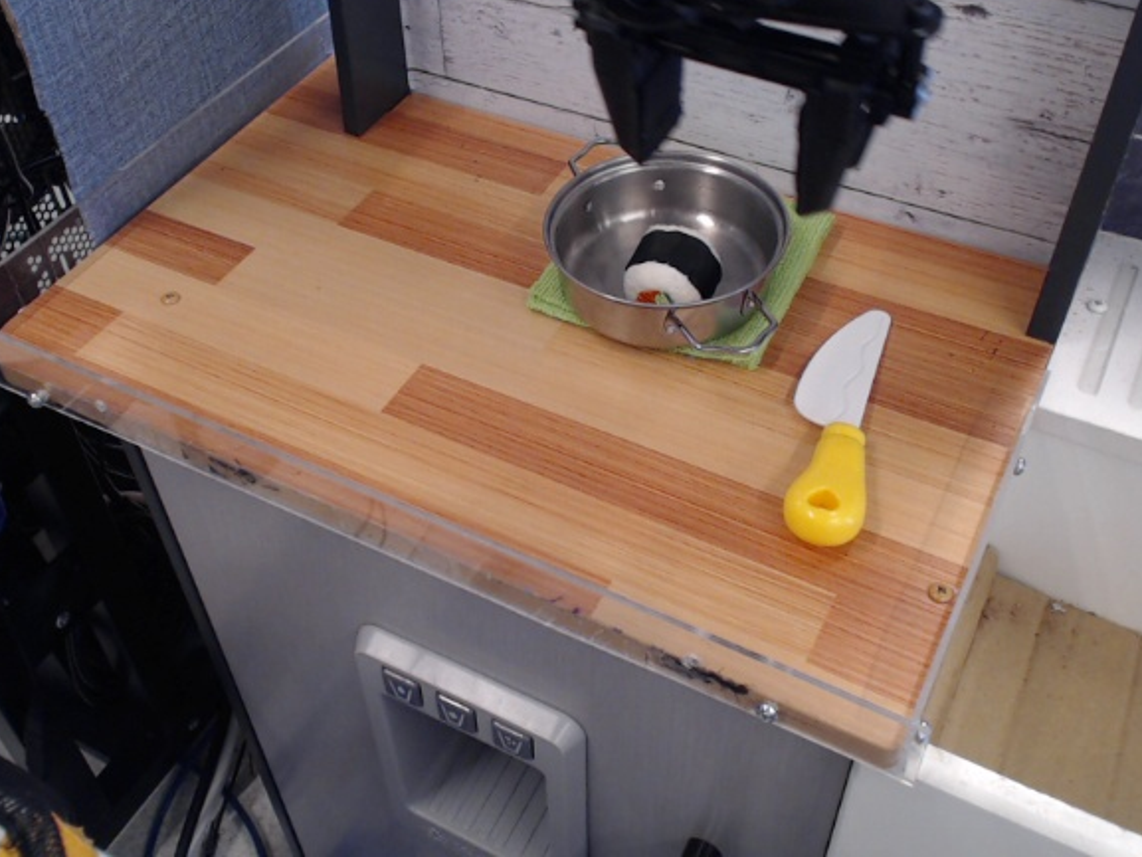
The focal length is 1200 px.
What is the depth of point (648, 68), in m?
0.343
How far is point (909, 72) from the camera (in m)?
0.301
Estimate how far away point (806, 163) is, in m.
0.326
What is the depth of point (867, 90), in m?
0.304
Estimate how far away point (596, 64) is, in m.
0.340
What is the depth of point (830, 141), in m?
0.314
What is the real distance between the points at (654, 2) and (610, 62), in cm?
2.0
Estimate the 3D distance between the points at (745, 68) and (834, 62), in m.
0.028
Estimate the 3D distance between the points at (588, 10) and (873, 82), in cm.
8.0
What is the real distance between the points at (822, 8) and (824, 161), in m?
0.042
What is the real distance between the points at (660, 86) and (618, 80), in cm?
2.0
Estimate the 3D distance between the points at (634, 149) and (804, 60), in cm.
6.5
